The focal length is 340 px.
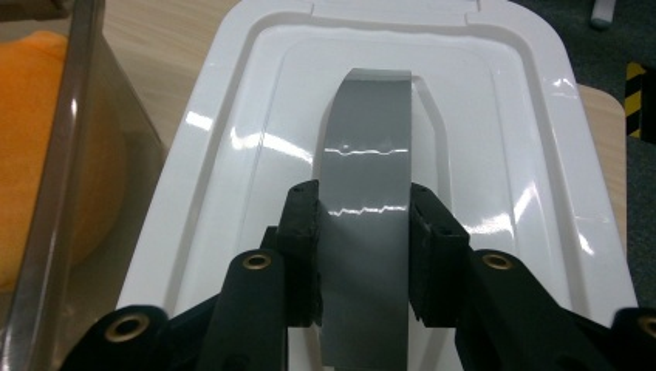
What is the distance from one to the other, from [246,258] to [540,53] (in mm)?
175

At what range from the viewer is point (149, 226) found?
4.41 inches

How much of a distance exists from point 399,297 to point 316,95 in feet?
0.36

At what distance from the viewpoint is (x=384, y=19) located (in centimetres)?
17.8

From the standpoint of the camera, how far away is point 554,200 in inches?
4.84

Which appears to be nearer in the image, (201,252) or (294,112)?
(201,252)

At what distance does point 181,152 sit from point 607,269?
0.15 meters

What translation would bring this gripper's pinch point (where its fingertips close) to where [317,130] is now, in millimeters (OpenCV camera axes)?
(-13, -31, 36)

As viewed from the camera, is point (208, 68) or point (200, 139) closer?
point (200, 139)

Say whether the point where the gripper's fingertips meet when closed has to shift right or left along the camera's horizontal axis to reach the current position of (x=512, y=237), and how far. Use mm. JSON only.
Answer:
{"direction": "right", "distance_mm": 55}

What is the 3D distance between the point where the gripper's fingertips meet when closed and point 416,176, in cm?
3.5

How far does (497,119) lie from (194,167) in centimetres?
13.1

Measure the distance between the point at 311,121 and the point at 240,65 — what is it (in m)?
0.05

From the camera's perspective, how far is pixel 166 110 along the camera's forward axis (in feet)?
0.97

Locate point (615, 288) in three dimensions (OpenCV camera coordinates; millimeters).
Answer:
(82, 30, 96)

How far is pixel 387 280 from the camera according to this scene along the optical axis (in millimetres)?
80

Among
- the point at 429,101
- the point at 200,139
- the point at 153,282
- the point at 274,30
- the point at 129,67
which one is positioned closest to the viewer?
the point at 153,282

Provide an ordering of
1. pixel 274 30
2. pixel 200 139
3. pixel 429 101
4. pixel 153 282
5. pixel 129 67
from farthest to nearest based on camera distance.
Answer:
pixel 129 67
pixel 274 30
pixel 429 101
pixel 200 139
pixel 153 282

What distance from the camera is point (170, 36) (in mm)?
337

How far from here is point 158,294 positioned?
0.10 meters

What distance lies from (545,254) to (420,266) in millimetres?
60

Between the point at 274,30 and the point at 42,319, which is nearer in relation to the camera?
the point at 42,319

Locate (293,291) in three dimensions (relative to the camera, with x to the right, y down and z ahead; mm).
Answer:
(-7, 23, 73)

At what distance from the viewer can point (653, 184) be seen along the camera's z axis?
994 mm

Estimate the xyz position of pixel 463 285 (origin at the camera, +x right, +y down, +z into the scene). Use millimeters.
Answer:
(29, 22, 72)

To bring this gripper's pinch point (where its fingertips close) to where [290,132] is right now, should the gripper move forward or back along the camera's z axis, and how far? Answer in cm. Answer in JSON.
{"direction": "forward", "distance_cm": 3.5}

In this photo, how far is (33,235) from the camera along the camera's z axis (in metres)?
0.11
